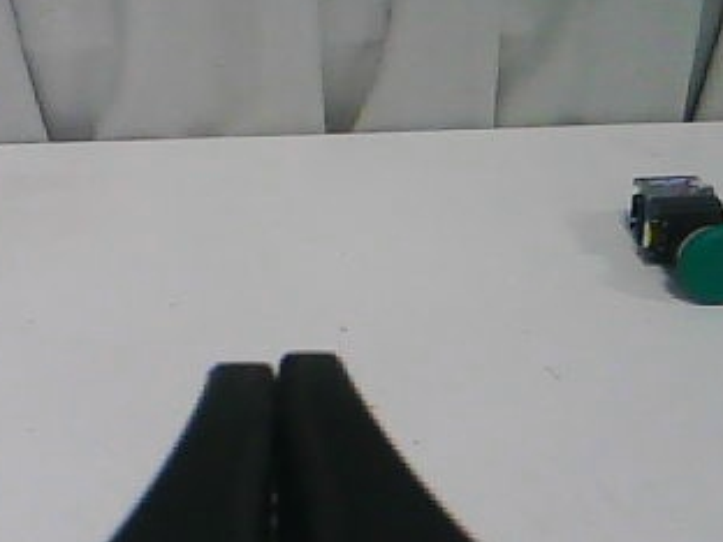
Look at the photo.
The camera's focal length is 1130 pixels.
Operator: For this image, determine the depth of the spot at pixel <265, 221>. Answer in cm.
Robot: 66.2cm
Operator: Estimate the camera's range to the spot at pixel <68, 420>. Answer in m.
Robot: 0.496m
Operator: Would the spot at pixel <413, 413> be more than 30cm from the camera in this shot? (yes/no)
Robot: yes
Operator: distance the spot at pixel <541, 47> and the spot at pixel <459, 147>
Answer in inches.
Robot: 3.6in
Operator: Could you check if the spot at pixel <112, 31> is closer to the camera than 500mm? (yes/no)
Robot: no
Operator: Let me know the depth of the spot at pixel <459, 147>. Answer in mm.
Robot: 742mm
